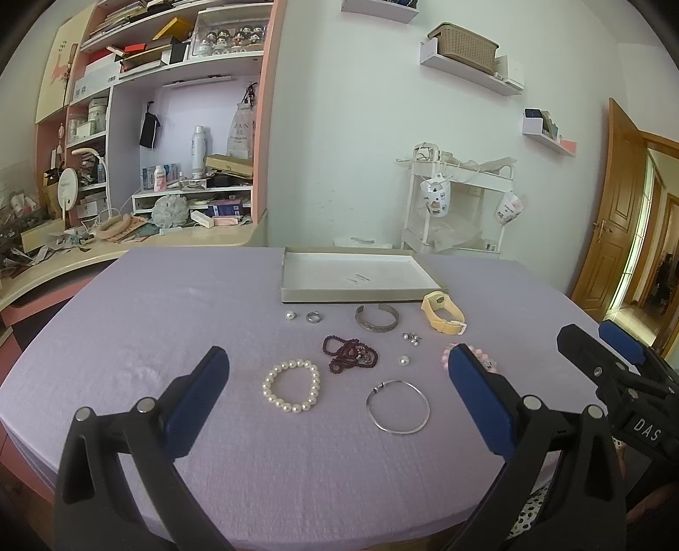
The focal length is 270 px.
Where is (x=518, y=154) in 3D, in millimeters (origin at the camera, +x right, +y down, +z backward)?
(955, -648, -1067)

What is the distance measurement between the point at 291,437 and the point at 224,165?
0.87 m

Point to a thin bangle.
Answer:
(398, 406)

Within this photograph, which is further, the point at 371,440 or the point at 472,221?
the point at 472,221

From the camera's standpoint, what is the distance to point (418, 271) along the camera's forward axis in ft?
1.83

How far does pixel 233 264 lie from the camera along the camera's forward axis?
524 millimetres

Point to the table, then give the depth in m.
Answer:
(125, 338), 0.280 m

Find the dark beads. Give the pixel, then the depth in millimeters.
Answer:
[351, 353], 325 millimeters

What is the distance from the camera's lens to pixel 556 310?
47.1 centimetres

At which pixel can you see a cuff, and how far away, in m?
(377, 319), 0.401 m

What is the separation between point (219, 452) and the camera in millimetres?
181

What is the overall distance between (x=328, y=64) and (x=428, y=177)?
24.24 inches

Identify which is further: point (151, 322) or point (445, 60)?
point (445, 60)

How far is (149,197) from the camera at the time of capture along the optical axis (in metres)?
0.77

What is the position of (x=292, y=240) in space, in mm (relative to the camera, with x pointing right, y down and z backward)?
(-203, -154, -1131)

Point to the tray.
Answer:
(363, 274)

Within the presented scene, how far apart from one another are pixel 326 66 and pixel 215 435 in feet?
3.83

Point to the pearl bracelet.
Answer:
(292, 386)

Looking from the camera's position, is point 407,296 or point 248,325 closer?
point 248,325

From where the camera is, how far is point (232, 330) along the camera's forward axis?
13.43 inches

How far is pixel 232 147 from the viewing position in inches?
34.29

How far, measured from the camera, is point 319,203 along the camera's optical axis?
107.7 cm

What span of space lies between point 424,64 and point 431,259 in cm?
89.8
